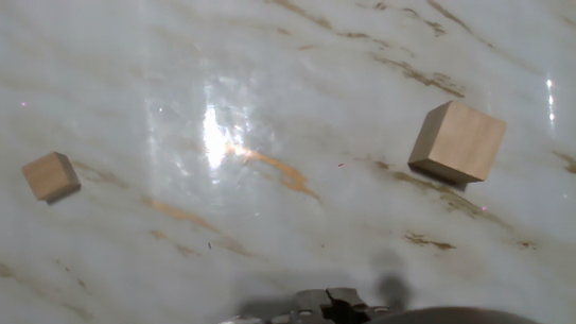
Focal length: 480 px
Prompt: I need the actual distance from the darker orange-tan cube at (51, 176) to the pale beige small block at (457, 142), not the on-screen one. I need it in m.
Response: 0.326m

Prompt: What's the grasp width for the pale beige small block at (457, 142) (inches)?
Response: 2.4in

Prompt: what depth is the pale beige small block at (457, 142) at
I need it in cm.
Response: 38.1cm

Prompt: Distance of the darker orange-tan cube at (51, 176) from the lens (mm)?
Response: 391mm

